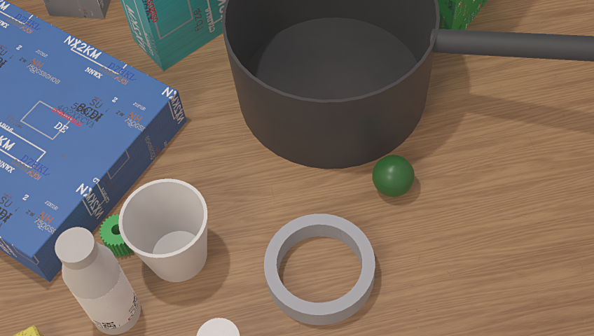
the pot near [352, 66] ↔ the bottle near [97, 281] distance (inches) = 14.3
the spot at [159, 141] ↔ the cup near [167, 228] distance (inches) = 3.8
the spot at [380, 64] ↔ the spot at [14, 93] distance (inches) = 14.6
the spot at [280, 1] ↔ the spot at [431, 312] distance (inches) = 14.0
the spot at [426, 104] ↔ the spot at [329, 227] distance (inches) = 7.1
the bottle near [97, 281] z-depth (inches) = 26.0
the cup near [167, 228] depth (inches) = 30.9
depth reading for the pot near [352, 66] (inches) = 34.7
